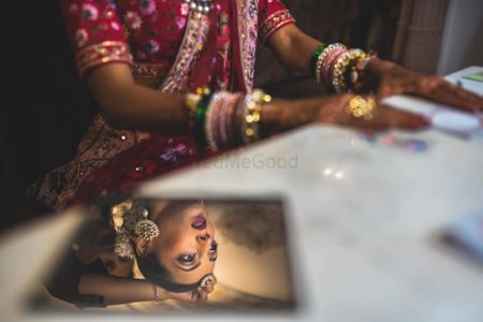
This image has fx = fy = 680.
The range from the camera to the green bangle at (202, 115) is 796 mm.
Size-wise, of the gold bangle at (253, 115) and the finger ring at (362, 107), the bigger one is the gold bangle.
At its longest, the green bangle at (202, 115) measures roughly 67 mm.
